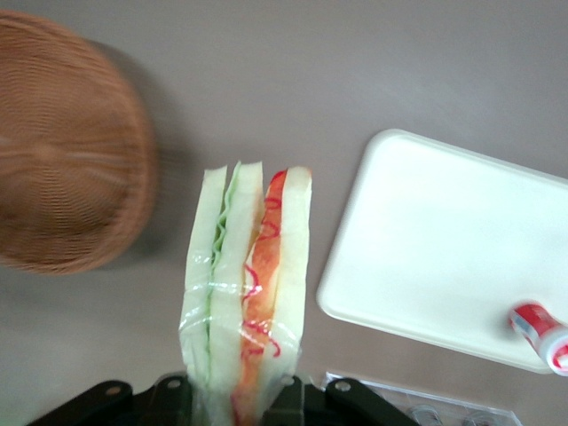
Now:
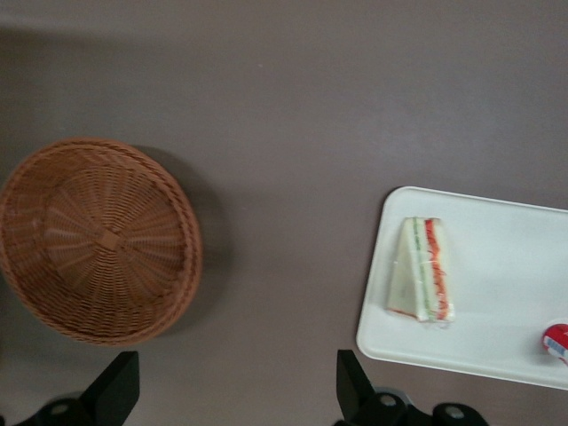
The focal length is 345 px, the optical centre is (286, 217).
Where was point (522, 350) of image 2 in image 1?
[487, 323]
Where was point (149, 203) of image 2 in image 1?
[95, 113]
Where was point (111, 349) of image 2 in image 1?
[44, 277]
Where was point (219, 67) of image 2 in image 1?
out of view
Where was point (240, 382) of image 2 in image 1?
hidden
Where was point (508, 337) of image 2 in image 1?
[477, 310]
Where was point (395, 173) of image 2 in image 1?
[387, 115]
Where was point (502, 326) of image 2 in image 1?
[473, 298]
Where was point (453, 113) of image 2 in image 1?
[465, 51]
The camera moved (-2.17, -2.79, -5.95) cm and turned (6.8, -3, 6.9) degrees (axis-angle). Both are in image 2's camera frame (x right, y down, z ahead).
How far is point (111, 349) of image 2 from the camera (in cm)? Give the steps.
Match in image 1: (44, 277)
Lens distortion: small
Corrected for the turn = (44, 277) rotated by (-6.8, 3, -6.9) degrees = (74, 345)
Parallax in x = 74 − 111 = -37 px
Pixels from centre = 74 − 286 = -212 px
Depth = (focal length × move right − pixels from centre × move ahead) ÷ parallax = (345 × (-2.17) − (-212) × (-5.95)) ÷ (-37) = (-748.65 − 1261.4) ÷ (-37) = -2010.05 ÷ (-37) = 54.3 cm
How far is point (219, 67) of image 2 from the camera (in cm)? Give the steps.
Match in image 1: out of view, so can't triangulate
Estimated depth ≈ 47.5 cm
